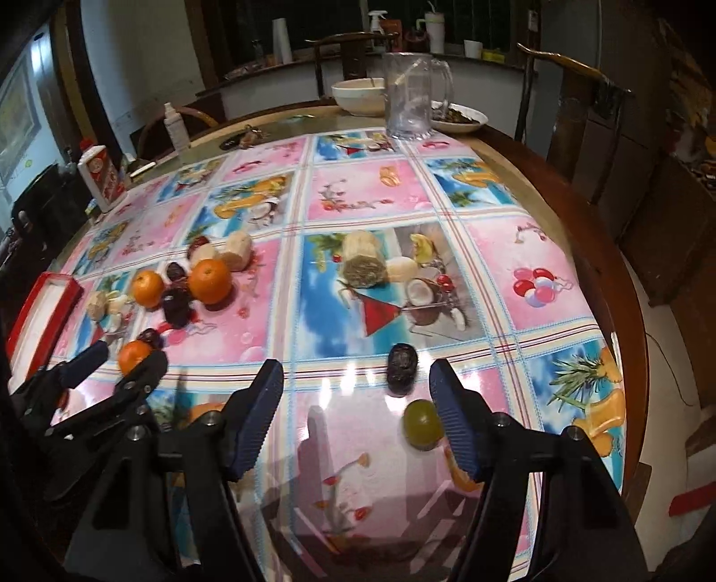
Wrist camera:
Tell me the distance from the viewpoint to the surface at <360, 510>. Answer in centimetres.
I'd estimate 11.3 centimetres.
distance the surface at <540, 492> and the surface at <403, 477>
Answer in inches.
It's about 3.4 inches.
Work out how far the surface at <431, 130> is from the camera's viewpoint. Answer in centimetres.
I'd estimate 38.7 centimetres.
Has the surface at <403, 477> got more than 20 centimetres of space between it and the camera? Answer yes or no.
no
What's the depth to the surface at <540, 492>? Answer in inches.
3.9 inches or so.
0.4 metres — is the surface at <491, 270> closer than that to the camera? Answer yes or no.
yes
